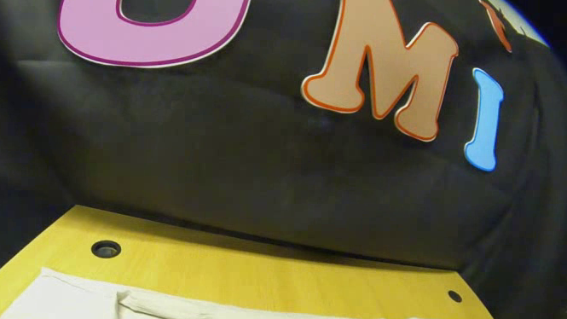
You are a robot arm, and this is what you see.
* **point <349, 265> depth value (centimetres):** 53.6
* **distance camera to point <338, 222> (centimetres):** 49.0
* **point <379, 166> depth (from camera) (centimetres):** 45.2
